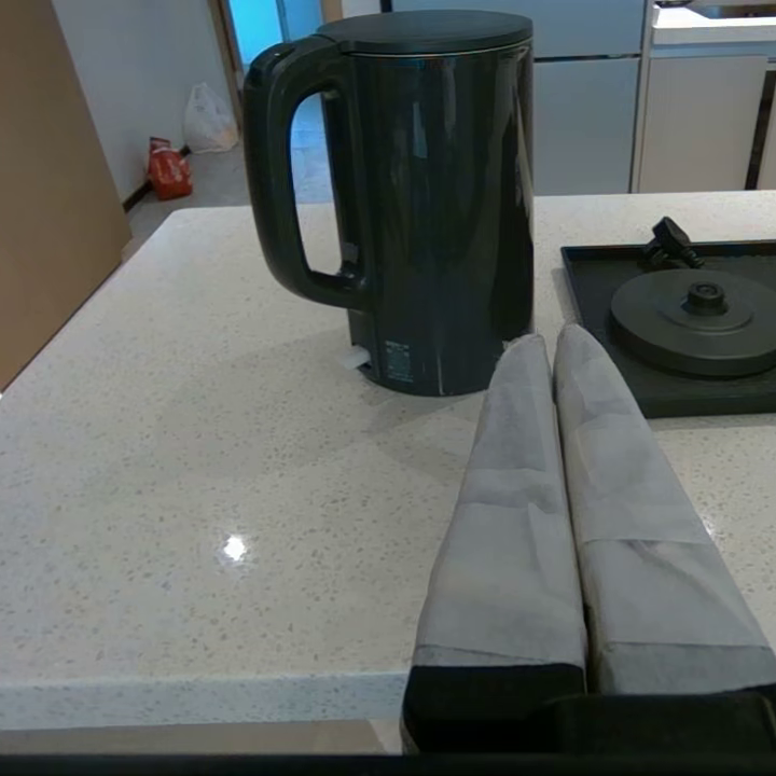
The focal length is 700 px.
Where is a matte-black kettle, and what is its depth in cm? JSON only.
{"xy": [420, 73], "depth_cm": 37.2}
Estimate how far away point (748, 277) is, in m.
0.621
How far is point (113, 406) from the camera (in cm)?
49.1
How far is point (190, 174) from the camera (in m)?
3.651
